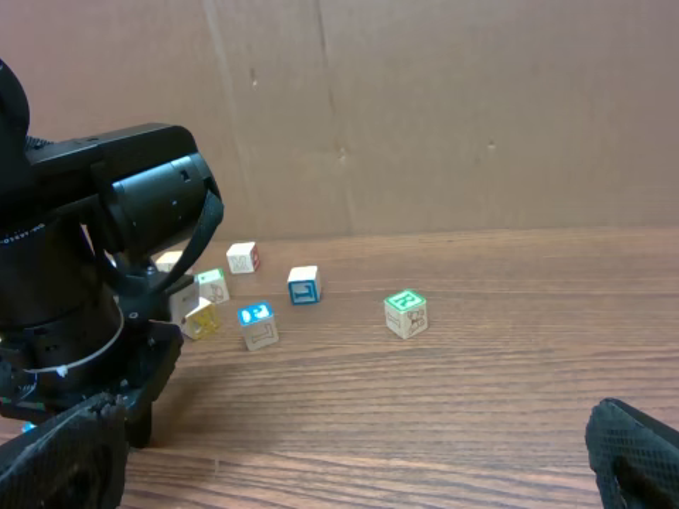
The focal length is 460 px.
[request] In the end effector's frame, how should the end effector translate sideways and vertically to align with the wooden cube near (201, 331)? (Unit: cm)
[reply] Left: 17.2 cm, down: 19.4 cm.
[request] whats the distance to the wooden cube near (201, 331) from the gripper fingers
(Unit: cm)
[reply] About 40.8 cm.
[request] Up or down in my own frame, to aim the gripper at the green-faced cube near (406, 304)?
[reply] Down.
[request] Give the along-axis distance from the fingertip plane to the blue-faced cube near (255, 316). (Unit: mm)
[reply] About 297 mm.
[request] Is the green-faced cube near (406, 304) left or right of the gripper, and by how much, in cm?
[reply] Right: 3.2 cm.
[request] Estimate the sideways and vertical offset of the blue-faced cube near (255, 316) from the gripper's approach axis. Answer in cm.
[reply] Left: 11.0 cm, down: 16.3 cm.
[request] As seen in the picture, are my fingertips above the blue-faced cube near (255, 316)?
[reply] No.
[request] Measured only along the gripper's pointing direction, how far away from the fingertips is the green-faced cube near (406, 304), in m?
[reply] About 0.289 m.
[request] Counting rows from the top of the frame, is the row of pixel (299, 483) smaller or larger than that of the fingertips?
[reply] Larger.
